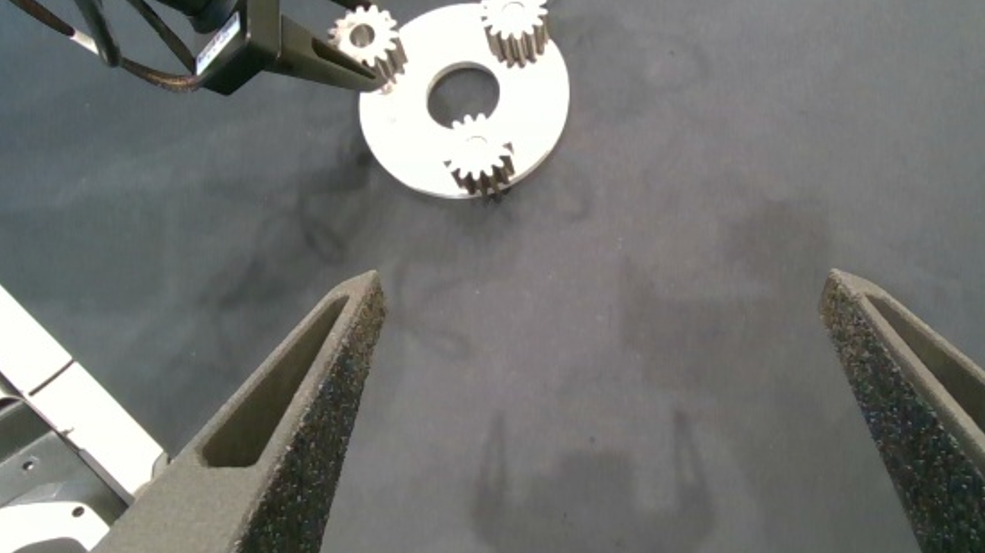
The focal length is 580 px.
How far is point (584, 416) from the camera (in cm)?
33.2
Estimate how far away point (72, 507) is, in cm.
38.6
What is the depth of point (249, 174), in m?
0.385
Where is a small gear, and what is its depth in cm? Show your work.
Position in the image: (527, 36)
Edge pixels: (486, 29), (547, 29)
Span in the image = 547 - 486 = 61 px
Physical span ~ 3.7 cm
Depth = focal length * physical span / span in the image = 580 * 3.7 / 61 = 35.2 cm
